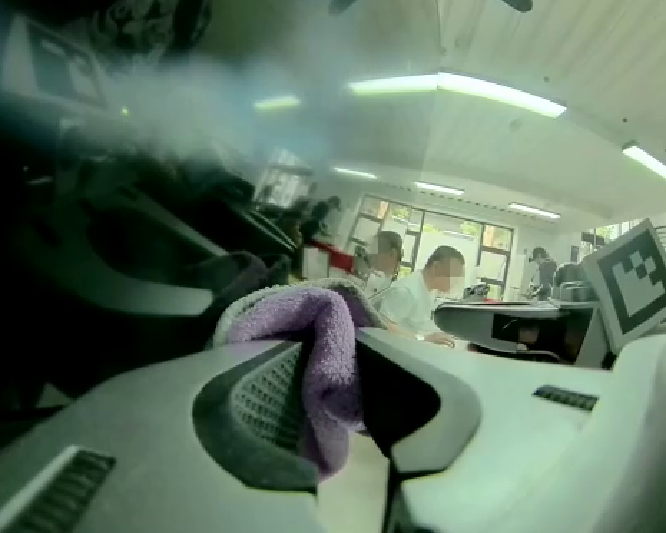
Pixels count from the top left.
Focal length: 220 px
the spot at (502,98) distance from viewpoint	117 centimeters
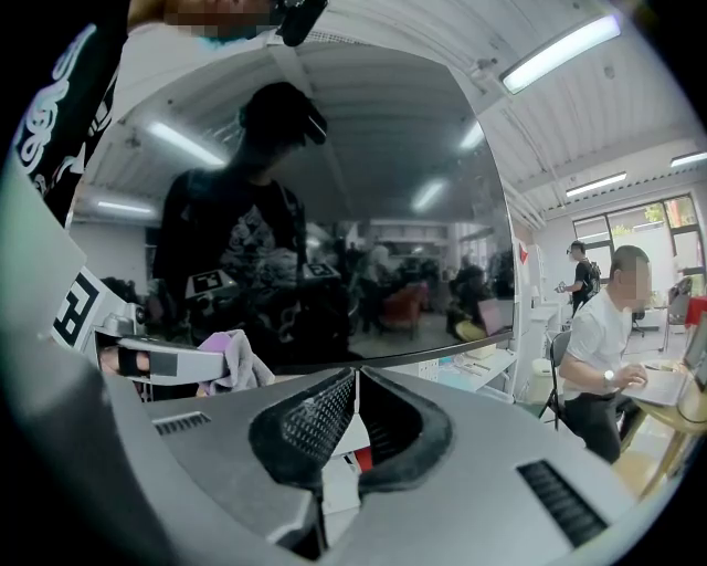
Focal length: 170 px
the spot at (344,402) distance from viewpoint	8 centimeters
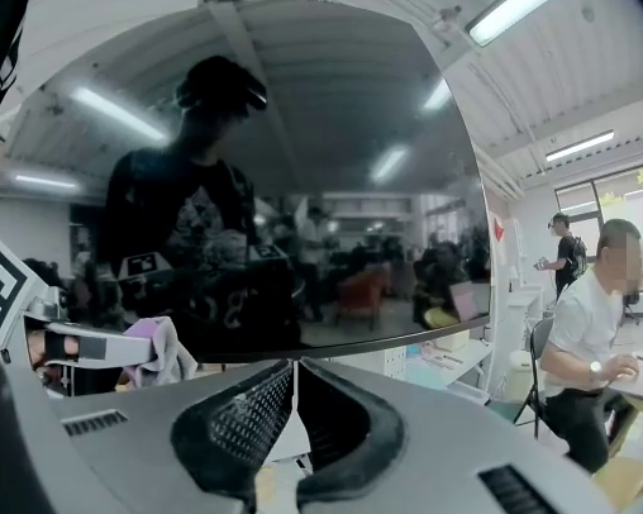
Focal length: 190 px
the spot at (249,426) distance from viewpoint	6 centimeters
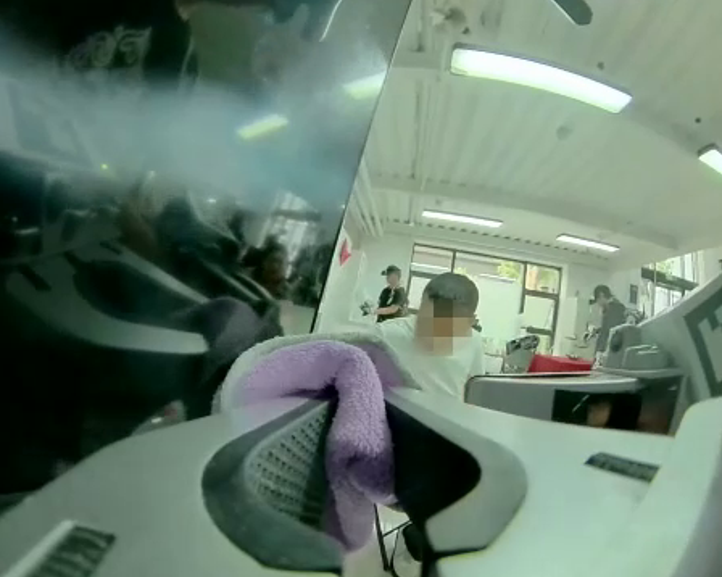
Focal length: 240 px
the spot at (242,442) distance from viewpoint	6 centimeters
